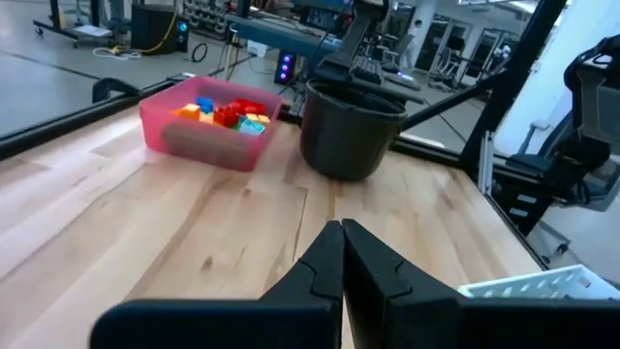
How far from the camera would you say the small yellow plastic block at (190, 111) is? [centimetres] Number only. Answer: 49.5
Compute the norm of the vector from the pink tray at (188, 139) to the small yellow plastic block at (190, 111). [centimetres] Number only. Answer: 5.8
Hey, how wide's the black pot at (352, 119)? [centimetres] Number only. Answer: 14.6
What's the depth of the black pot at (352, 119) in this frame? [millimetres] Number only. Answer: 466
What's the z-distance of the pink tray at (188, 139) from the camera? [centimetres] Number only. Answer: 46.3
